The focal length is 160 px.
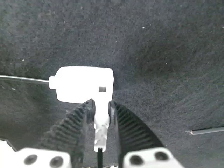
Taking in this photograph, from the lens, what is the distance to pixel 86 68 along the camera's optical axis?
0.451 ft

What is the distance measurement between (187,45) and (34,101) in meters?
0.16

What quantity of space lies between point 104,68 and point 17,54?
0.07m

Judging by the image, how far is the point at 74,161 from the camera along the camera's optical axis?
7.7 cm

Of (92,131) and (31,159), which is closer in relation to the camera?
(31,159)

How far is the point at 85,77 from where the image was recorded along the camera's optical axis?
136mm

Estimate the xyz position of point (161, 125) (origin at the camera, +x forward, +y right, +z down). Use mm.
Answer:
(190, 61, 52)

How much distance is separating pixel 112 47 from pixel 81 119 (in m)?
0.06

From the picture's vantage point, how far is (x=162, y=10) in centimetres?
10.7

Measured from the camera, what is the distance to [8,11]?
110 millimetres

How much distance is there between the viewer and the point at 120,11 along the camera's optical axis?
108mm

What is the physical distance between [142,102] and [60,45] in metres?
0.10

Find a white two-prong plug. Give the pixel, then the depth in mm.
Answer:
[83, 84], 137 mm

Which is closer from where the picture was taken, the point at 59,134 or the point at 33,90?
the point at 59,134

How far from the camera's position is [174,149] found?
224 mm

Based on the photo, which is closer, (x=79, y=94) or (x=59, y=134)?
(x=59, y=134)

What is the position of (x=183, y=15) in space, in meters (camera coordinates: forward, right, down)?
(0.109, 0.050, -0.045)

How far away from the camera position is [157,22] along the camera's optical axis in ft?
0.37
